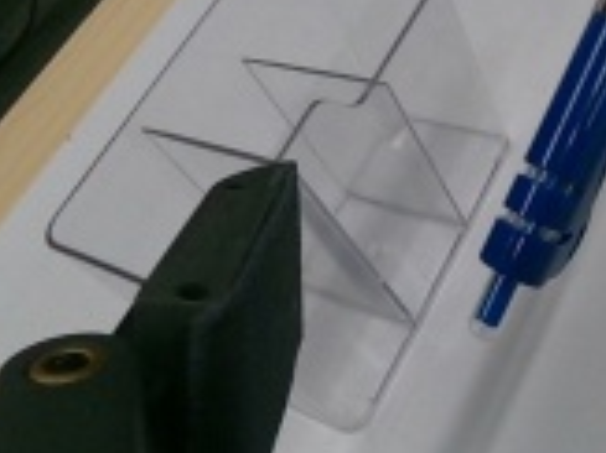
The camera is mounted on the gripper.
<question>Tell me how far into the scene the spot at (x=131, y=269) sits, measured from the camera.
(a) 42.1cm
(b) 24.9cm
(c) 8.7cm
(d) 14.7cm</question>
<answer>(b)</answer>
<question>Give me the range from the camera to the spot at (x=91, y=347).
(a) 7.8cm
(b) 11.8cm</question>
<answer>(a)</answer>
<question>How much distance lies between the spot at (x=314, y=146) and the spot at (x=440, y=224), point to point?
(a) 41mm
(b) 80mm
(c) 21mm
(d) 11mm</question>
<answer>(b)</answer>
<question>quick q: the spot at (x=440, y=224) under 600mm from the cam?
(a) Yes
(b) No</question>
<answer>(a)</answer>
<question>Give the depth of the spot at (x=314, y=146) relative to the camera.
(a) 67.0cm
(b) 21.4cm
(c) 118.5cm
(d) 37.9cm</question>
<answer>(b)</answer>
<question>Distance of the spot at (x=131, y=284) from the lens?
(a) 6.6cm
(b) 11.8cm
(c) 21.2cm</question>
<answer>(c)</answer>
